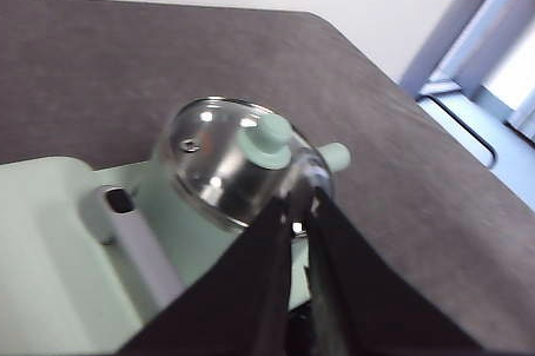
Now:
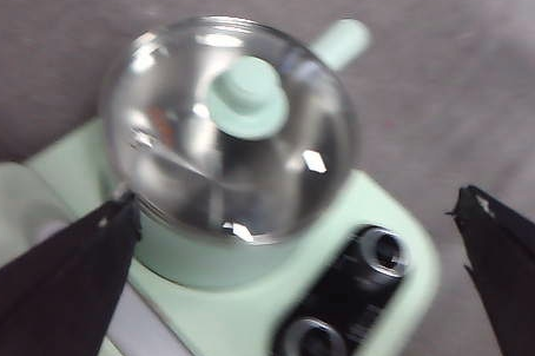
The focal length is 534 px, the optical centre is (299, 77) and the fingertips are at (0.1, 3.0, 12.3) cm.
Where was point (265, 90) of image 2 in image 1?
[283, 138]
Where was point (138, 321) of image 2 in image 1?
[154, 254]
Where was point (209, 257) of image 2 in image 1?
[211, 237]
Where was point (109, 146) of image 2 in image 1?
[164, 147]
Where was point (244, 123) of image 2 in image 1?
[262, 156]
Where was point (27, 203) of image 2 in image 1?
[80, 184]
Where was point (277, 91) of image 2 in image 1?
[289, 144]
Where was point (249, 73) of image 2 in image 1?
[275, 124]
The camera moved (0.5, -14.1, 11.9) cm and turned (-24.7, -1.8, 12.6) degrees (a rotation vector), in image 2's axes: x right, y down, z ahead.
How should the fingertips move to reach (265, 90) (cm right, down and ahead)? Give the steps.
Same point in image 1: (283, 138)
Lens distortion: small
With the camera's turn undone = (283, 138) rotated by (24.7, 1.8, -12.6) degrees = (288, -96)
Parallax in y = -96 − 90 = -186 px
Pixels from centre = -96 − 77 = -173 px
Depth = (focal length × move down − pixels from centre × move ahead) ÷ parallax = (534 × (-14.1) − (-173) × 11.9) ÷ (-186) = (-7529.4 − (-2058.7)) ÷ (-186) = -5470.7 ÷ (-186) = 29.4 cm
Right of the camera = (x − centre x) × depth ÷ focal length = (265 − 299) × 29.4 ÷ 534 = -1.9 cm
Down from the camera = (y − centre y) × depth ÷ focal length = (90 − 77) × 29.4 ÷ 534 = 0.7 cm
Offset = (right, down, depth) − fingertips = (-1.9, 0.7, 29.4) − (0.1, 3.0, 12.3) = (-2.0, -2.3, 17.1) cm
Would closing now pinch that exact spot? no
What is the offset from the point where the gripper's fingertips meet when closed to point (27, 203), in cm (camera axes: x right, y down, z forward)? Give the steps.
Same point in image 1: (80, 184)
Lens distortion: small
With the camera's turn undone = (80, 184) rotated by (24.7, 1.8, -12.6) degrees = (104, -5)
Parallax in y = -5 − 203 = -208 px
Pixels from centre = -5 − 77 = -82 px
Depth = (focal length × move down − pixels from centre × move ahead) ÷ parallax = (534 × (-14.1) − (-82) × 11.9) ÷ (-208) = (-7529.4 − (-975.8)) ÷ (-208) = -6553.6 ÷ (-208) = 31.5 cm
Right of the camera = (x − centre x) × depth ÷ focal length = (27 − 299) × 31.5 ÷ 534 = -16.0 cm
Down from the camera = (y − centre y) × depth ÷ focal length = (203 − 77) × 31.5 ÷ 534 = 7.4 cm
Offset = (right, down, depth) − fingertips = (-16.0, 7.4, 31.5) − (0.1, 3.0, 12.3) = (-16.1, 4.4, 19.2) cm
Would closing now pinch that exact spot? no
